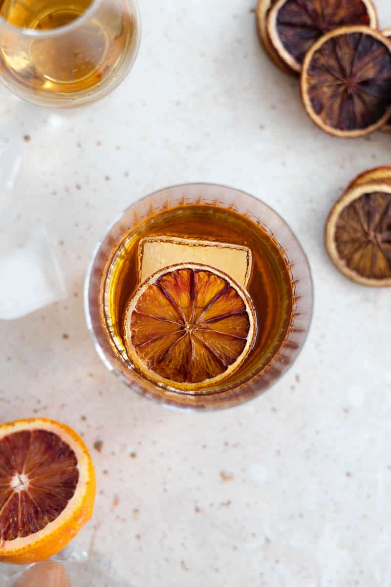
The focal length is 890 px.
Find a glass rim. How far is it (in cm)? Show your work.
Location: (255, 375)
Opposite edges: (87, 272), (303, 344)
Apparent span = √((303 - 87)² + (344 - 272)²) = 228 px
Actual span ≈ 8.7 cm
Depth = focal length · actual span / apparent span = 890 · 8.7 / 228 = 34.0 cm
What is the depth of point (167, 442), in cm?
38.5
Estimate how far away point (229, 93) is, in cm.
38.9
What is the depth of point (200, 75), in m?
0.389
